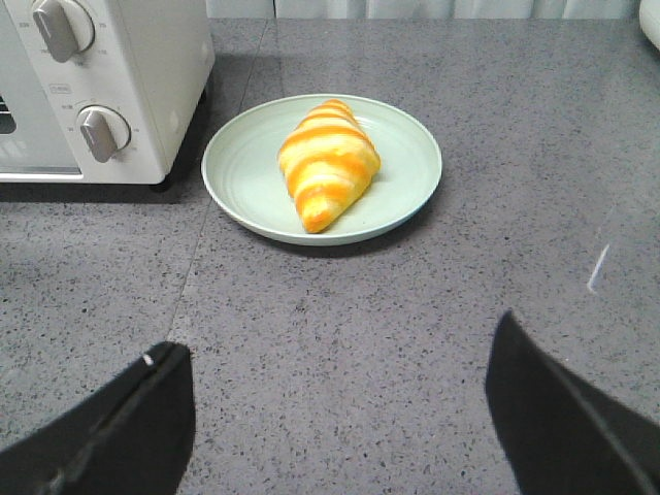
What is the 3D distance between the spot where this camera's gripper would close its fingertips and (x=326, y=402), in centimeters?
19.1

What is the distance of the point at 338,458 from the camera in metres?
0.274

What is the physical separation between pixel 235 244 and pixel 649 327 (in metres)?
0.288

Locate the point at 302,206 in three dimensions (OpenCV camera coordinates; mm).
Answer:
(-18, -22, 384)

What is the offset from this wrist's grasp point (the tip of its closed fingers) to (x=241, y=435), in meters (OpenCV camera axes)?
(-0.050, 0.079, 0.167)

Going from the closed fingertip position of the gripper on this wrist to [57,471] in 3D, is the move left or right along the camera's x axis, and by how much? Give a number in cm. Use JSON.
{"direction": "left", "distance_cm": 3.8}

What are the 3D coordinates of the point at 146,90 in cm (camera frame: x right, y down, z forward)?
(-12.5, -10.1, 35.4)

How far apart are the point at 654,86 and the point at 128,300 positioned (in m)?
0.561

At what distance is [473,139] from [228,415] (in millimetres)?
334

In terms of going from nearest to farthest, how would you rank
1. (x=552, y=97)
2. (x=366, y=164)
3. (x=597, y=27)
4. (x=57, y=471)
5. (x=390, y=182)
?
(x=57, y=471) → (x=366, y=164) → (x=390, y=182) → (x=552, y=97) → (x=597, y=27)

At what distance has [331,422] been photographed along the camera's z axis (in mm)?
288

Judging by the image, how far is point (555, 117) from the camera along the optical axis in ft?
1.660

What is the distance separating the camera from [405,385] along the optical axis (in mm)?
303

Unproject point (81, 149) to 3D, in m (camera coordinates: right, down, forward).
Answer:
(-0.179, -0.063, 0.374)

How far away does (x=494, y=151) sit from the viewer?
0.468 meters

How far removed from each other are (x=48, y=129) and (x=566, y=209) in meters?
0.397

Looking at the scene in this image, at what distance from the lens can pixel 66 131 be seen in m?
0.363

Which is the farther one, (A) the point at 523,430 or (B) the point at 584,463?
(A) the point at 523,430

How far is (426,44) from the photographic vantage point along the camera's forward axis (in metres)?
0.625

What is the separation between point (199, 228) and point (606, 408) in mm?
354

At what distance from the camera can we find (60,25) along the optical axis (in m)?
0.298

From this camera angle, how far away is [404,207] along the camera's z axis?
15.69 inches

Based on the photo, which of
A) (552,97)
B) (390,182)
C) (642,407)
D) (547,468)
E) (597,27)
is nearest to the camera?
(547,468)

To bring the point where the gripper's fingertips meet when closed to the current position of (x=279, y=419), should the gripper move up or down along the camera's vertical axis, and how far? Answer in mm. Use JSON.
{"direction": "down", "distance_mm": 72}

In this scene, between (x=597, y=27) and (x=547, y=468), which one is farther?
(x=597, y=27)

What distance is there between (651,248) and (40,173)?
18.18 inches
